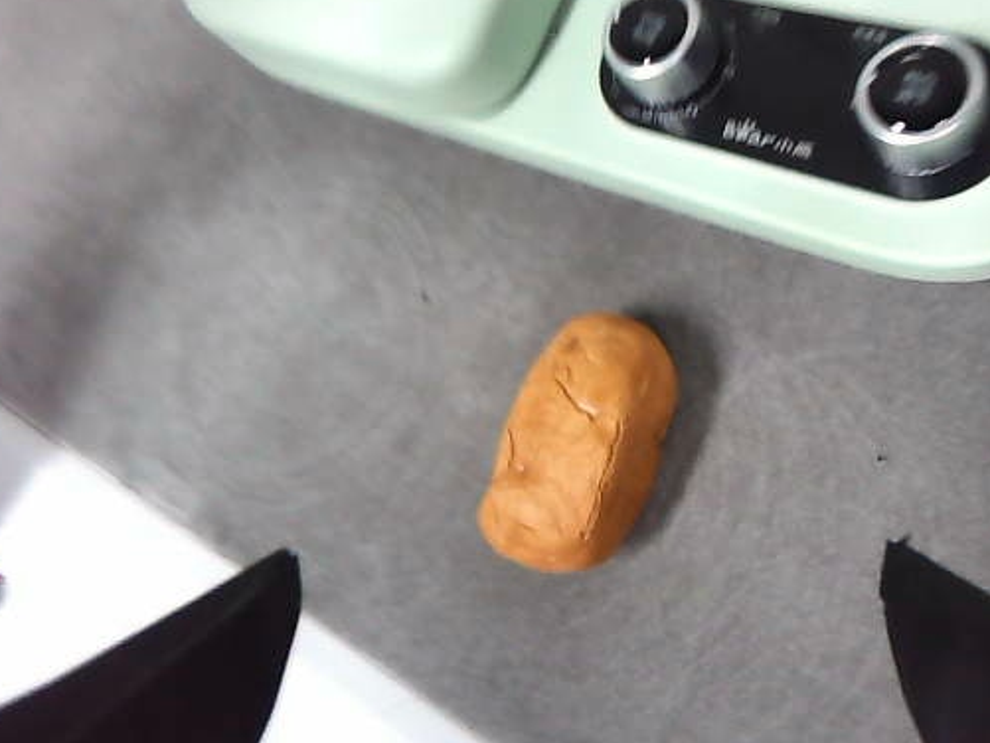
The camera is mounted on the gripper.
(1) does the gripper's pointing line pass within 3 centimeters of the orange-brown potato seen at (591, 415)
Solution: Nope.
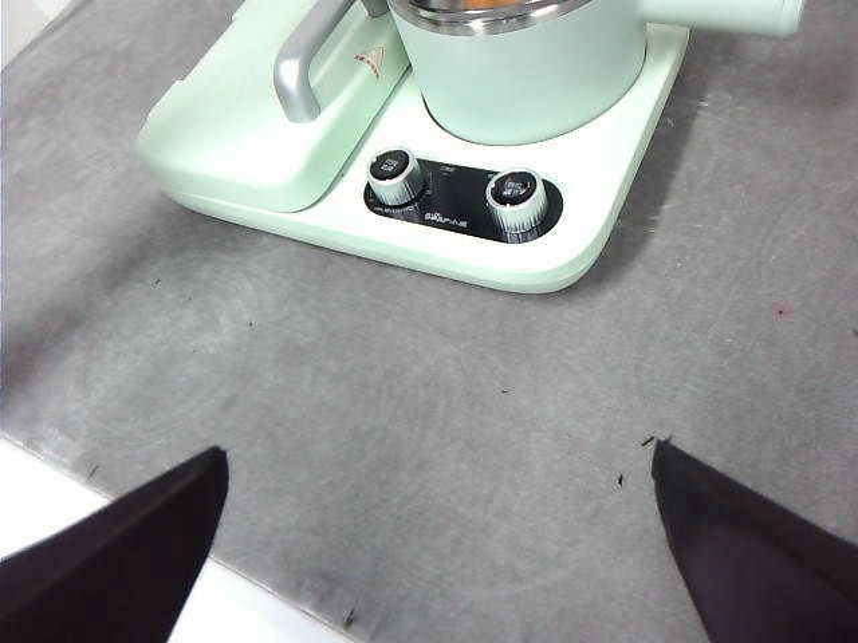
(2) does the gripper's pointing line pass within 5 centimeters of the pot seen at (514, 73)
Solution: Nope.
